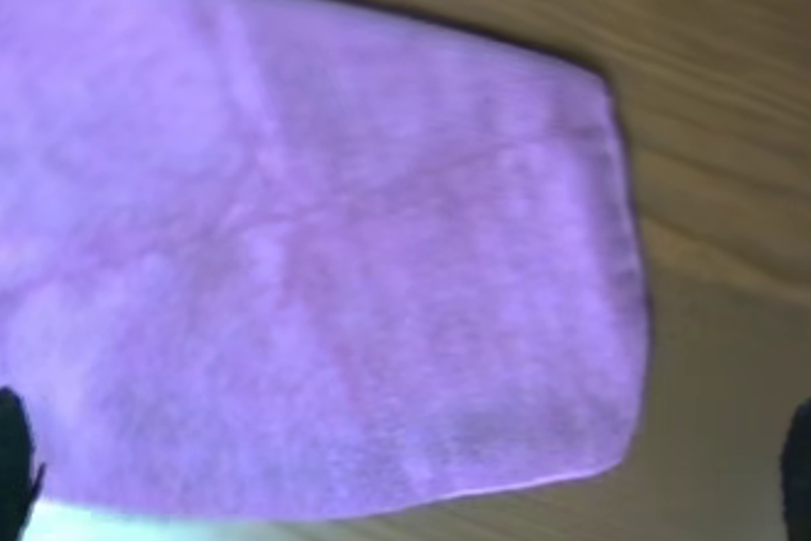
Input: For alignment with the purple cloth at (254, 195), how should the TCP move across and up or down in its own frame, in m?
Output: left: 0.063 m / down: 0.081 m
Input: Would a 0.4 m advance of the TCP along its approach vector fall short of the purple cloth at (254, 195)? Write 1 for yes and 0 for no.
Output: 0
